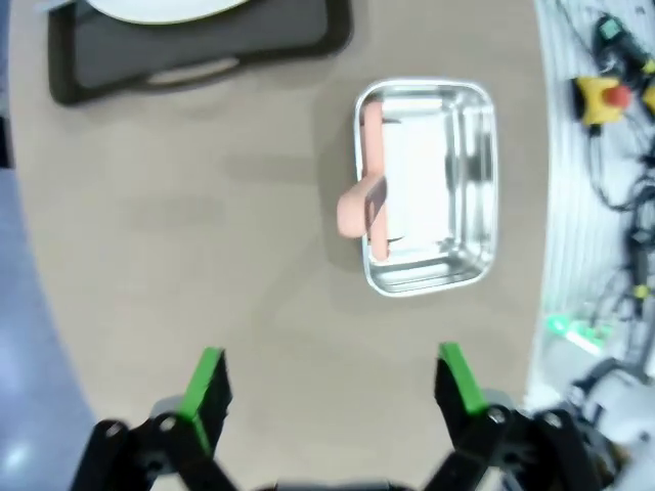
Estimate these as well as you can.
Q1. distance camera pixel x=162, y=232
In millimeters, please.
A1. 338 millimeters

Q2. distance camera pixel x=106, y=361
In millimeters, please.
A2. 369 millimeters

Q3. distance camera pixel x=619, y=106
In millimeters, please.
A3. 420 millimeters

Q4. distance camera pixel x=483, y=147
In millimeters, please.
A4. 313 millimeters

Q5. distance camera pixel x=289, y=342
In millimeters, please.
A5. 390 millimeters

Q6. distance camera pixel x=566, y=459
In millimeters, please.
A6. 69 millimeters

